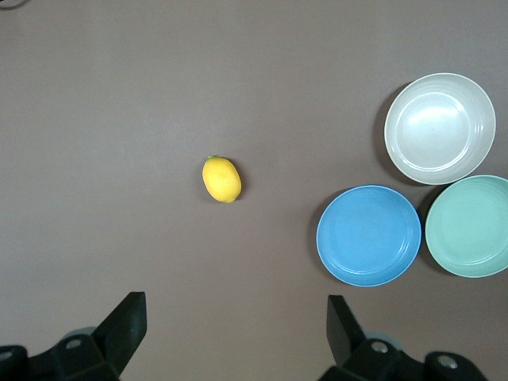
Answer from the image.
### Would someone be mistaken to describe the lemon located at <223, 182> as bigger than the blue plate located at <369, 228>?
yes

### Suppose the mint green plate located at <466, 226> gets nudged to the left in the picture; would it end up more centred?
yes

